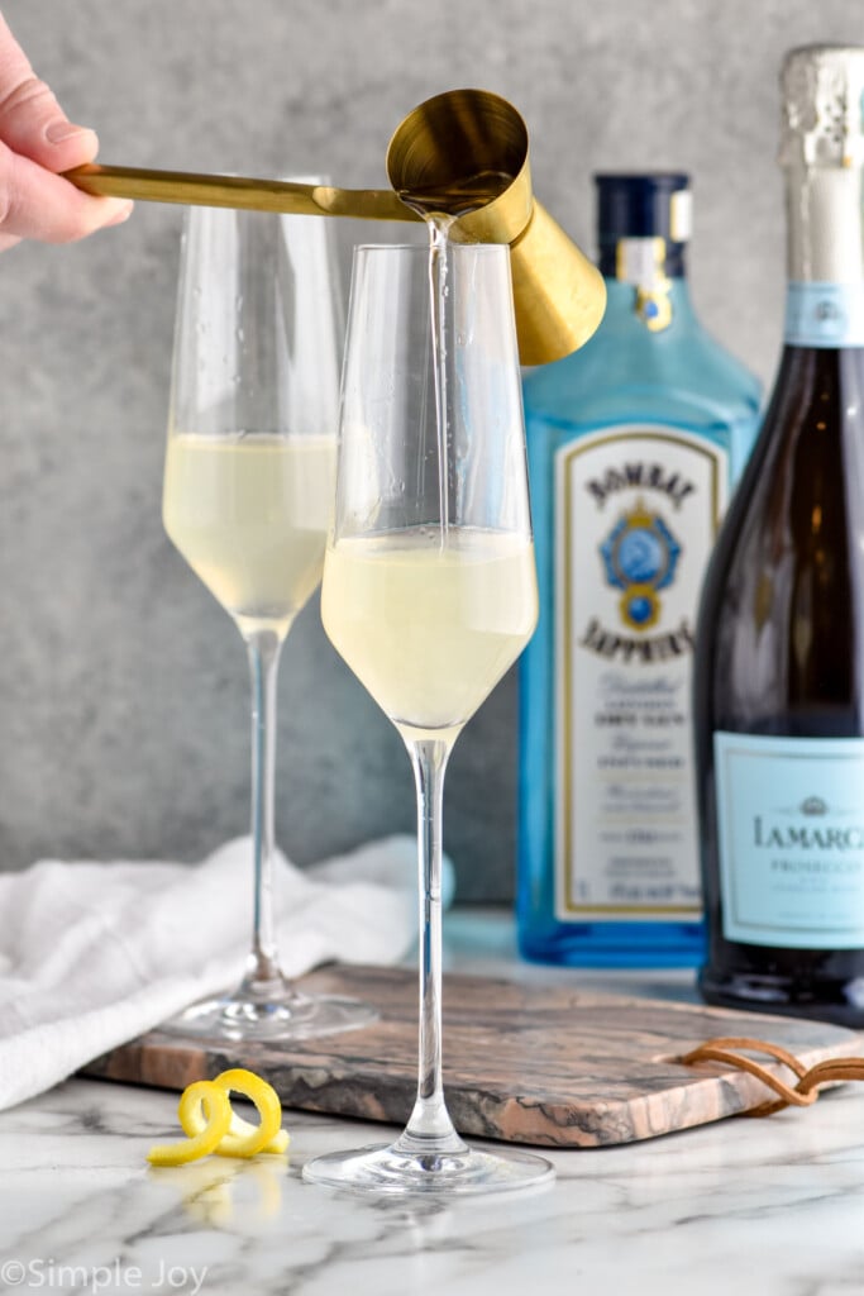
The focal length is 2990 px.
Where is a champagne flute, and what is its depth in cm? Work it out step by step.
Pixel: (433, 600)
Endpoints: (426, 251), (426, 1190)
Apparent span = 1190 − 251 = 939 px
Actual span ≈ 24.1 cm
Distance from the camera = focal length × actual span / apparent span = 2990 × 24.1 / 939 = 76.7 cm
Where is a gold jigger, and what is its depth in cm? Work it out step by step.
Pixel: (430, 179)
Endpoints: (68, 171), (597, 272)
Apparent span = √((597 − 68)² + (272 − 171)²) = 539 px
Actual span ≈ 14.7 cm
Distance from the camera = focal length × actual span / apparent span = 2990 × 14.7 / 539 = 81.5 cm
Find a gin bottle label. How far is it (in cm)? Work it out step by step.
Pixel: (630, 668)
Endpoints: (617, 918), (638, 424)
Apparent span = √((638 − 617)² + (918 − 424)²) = 494 px
Actual span ≈ 17.5 cm
Distance from the camera = focal length × actual span / apparent span = 2990 × 17.5 / 494 = 105.9 cm
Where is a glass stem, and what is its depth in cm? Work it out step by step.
Pixel: (429, 958)
Endpoints: (429, 1148), (433, 741)
Apparent span = √((433 − 429)² + (1148 − 741)²) = 407 px
Actual span ≈ 10.7 cm
Distance from the camera = focal length × actual span / apparent span = 2990 × 10.7 / 407 = 78.6 cm
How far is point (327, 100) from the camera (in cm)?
115.7
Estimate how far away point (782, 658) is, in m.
0.973
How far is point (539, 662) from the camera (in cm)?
106.2
